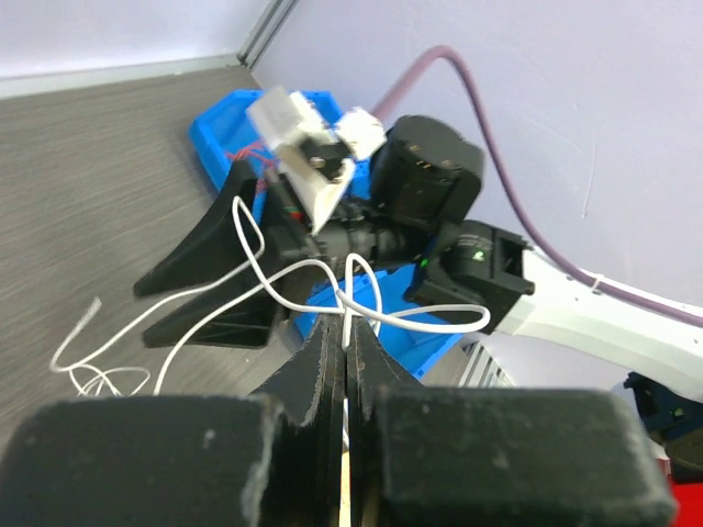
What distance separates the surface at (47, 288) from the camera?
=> About 0.432 meters
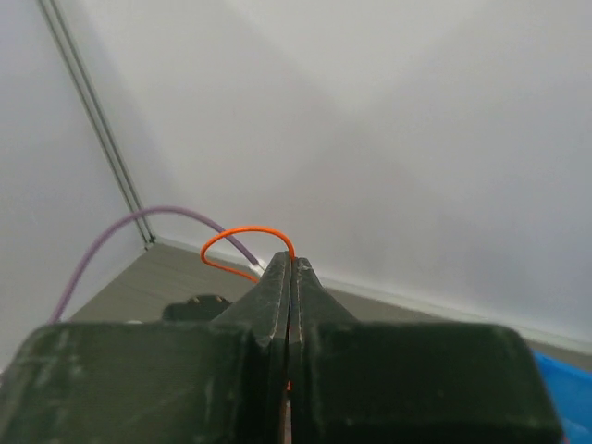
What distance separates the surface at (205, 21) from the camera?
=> About 0.629 meters
